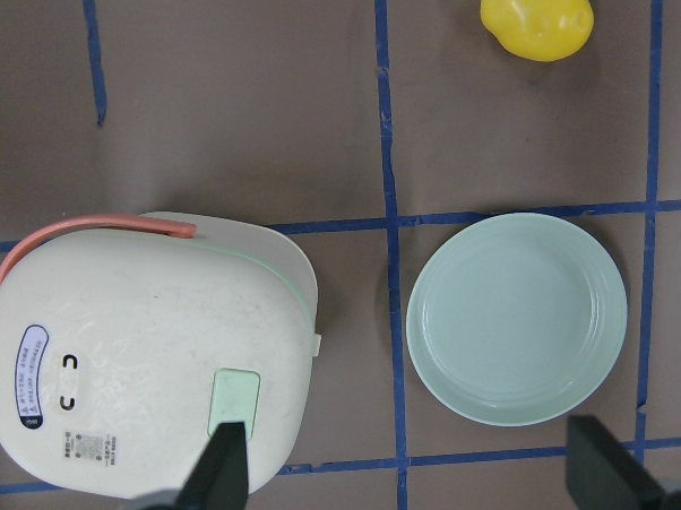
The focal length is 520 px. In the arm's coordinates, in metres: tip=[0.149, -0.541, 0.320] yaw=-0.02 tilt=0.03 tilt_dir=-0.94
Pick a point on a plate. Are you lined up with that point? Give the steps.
Plate: at (516, 312)
Where the gripper would land: (372, 262)
Gap right in the picture ≈ 0.132 m
Gap up in the picture ≈ -0.048 m
Picture right, in the arm's axes = (cos(yaw), sin(yaw)) = (cos(-0.02), sin(-0.02)) = (1.000, -0.020)
Picture up, in the arm's axes = (-sin(yaw), cos(yaw)) = (0.020, 1.000)
Move = gap right · picture right + gap up · picture up = 0.132 · (1.000, -0.020) + (-0.048) · (0.020, 1.000) = (0.131, -0.051) m
Target = tip + move = (0.149, -0.541) + (0.131, -0.051) = (0.280, -0.592) m
Length of the move = √(0.131² + (-0.051)²) = 0.141 m
Lined up (within 0.02 m)? 0.141 ≥ 0.02, so no
